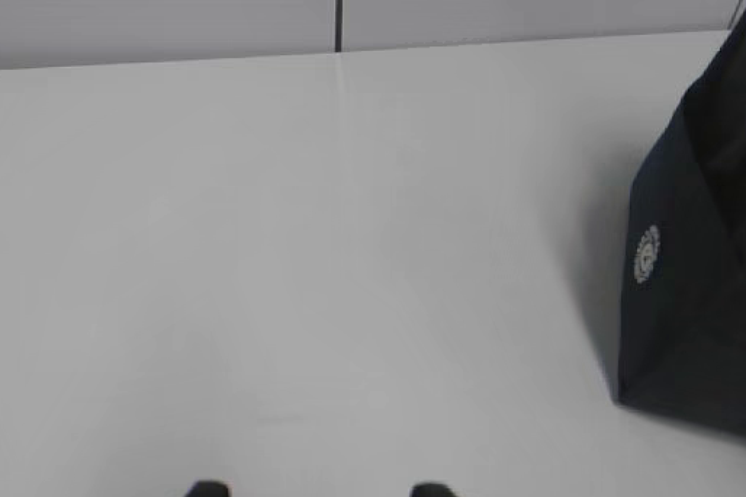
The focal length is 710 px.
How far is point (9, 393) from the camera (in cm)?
42.4
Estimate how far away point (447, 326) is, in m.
0.460
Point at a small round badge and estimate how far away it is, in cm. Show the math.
Pixel: (648, 252)
Edge pixels: (636, 283), (655, 225)
Size in pixels = sqrt((655 - 636)^2 + (283 - 225)^2) = 61 px
Real size ≈ 3.5 cm
Distance = focal length * real size / size in pixels = 710 * 3.5 / 61 = 40.7 cm
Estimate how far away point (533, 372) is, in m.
0.435
